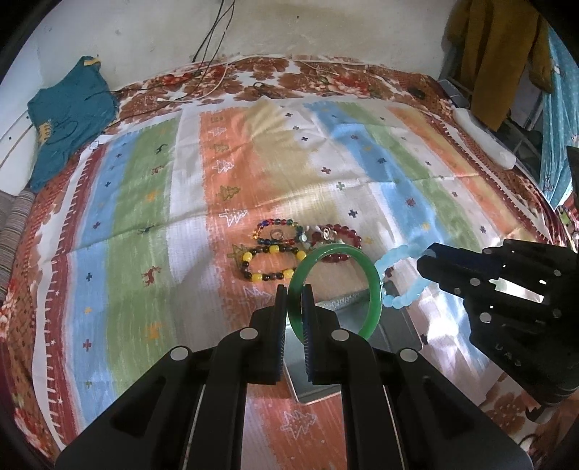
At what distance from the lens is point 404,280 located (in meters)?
0.292

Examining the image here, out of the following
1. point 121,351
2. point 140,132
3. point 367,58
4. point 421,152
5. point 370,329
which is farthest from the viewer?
point 367,58

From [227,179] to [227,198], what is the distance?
0.045m

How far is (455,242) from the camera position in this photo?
357 millimetres

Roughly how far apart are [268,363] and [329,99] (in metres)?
0.769

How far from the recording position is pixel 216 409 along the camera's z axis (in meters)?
0.043

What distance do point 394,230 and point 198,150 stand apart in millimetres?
418

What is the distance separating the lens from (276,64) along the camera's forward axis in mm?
686

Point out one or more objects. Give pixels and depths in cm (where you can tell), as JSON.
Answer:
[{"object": "green bangle", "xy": [376, 285]}, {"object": "dark red bead bracelet", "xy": [340, 235]}, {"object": "multicoloured bead bracelet", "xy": [277, 231]}, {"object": "striped cloth", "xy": [253, 162], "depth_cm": 41.0}, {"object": "floral bedspread", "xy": [325, 75], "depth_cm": 70.8}, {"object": "teal garment", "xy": [69, 116]}]

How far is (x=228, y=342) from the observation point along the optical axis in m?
0.072

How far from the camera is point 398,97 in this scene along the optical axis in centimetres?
73.9

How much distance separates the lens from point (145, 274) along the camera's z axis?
10.31 inches

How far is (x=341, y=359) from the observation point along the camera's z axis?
0.223ft

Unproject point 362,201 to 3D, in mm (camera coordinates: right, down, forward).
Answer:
(120, -64, 373)

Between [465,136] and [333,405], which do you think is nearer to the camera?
[333,405]

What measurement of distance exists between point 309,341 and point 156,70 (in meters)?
1.071

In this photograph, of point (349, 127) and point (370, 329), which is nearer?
point (370, 329)

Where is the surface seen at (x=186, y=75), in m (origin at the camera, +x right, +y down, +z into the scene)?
(-0.424, -0.647, 0.628)
